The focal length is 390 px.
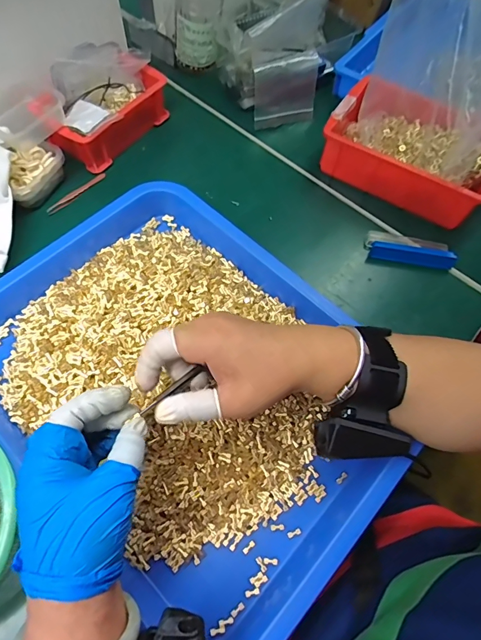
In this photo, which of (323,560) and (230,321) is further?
(323,560)

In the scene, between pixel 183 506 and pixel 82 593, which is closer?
pixel 82 593

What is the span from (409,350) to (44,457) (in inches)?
10.20

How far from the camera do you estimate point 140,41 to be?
0.591m

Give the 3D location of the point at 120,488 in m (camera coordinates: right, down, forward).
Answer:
(-0.068, 0.096, 0.219)

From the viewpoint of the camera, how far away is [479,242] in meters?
0.457

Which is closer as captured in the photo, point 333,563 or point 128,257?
point 333,563

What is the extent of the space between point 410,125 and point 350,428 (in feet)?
1.367

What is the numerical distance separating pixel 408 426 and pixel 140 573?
9.36 inches

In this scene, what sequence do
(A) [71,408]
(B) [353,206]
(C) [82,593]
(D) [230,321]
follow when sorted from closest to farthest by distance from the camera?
1. (C) [82,593]
2. (A) [71,408]
3. (D) [230,321]
4. (B) [353,206]

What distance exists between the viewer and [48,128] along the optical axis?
444mm

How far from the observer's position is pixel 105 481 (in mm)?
219

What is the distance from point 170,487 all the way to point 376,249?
326mm

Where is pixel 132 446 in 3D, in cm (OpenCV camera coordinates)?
(-6.7, 7.8, 23.8)

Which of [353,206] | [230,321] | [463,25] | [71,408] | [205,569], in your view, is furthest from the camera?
[353,206]

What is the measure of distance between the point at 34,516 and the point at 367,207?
45.0cm

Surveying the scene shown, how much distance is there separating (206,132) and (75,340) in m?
0.344

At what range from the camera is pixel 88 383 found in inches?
13.10

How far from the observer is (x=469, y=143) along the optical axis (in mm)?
424

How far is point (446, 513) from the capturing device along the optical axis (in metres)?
0.436

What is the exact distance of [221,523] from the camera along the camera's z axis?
0.310m

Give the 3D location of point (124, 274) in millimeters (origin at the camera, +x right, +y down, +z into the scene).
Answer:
(-112, -44, 372)

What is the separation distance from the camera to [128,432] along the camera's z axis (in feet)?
0.817
